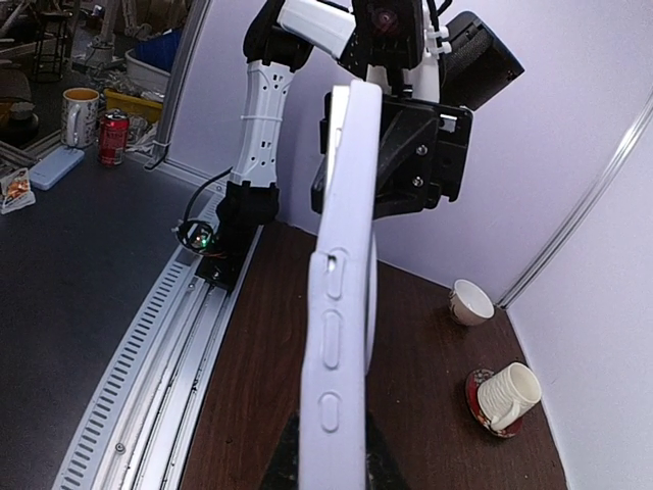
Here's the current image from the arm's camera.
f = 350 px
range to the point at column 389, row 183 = 21 centimetres.
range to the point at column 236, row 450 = 35 centimetres.
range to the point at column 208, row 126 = 69 centimetres.
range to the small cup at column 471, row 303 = 76 centimetres.
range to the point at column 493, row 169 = 73 centimetres.
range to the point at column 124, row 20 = 88 centimetres.
